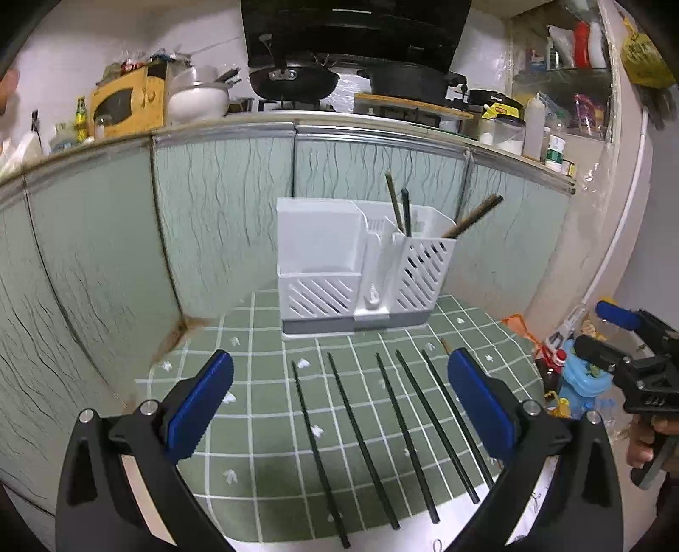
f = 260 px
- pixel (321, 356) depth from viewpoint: 35.0 centimeters
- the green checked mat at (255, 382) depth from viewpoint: 30.0 centimeters
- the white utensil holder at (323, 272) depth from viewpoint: 33.8 centimeters
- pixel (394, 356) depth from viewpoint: 36.1 centimeters
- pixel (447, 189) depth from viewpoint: 62.2 centimeters
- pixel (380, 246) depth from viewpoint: 32.1 centimeters
